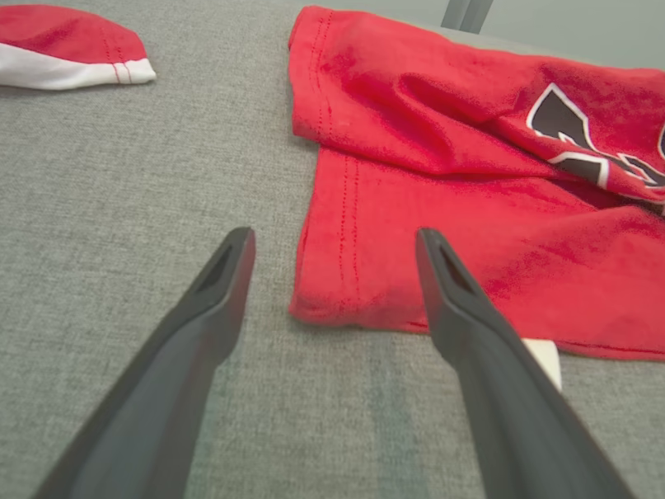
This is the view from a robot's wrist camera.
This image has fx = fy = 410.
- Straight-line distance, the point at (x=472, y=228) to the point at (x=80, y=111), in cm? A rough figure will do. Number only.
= 17
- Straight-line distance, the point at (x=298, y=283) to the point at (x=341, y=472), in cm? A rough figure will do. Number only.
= 5
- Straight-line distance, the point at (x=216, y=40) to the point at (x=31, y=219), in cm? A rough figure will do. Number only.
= 14
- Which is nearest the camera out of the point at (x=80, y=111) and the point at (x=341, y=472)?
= point at (x=341, y=472)
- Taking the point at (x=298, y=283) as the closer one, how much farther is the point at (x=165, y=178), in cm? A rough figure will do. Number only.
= 2
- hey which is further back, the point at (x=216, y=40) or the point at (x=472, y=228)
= point at (x=216, y=40)
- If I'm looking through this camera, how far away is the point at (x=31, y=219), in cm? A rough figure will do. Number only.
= 13
